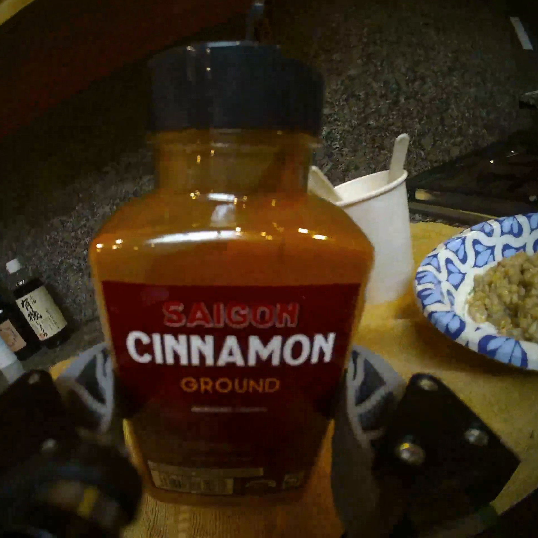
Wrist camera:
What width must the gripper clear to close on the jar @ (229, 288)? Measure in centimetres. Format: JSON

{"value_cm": 7.4}

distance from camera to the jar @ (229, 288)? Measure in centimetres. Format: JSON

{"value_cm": 6.8}

